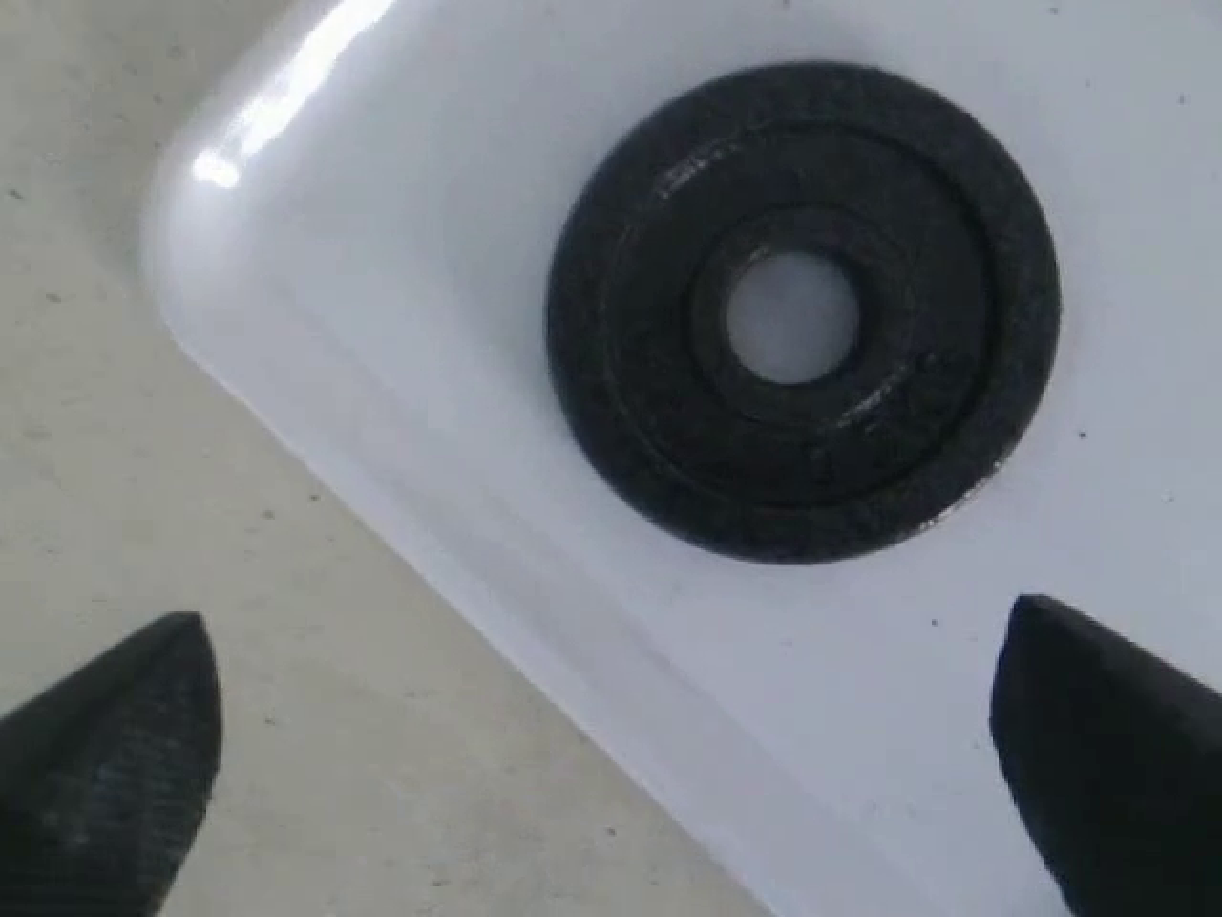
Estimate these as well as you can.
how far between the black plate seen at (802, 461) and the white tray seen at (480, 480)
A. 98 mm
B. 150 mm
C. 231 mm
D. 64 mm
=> D. 64 mm
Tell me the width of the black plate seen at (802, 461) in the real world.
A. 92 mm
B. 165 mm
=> A. 92 mm
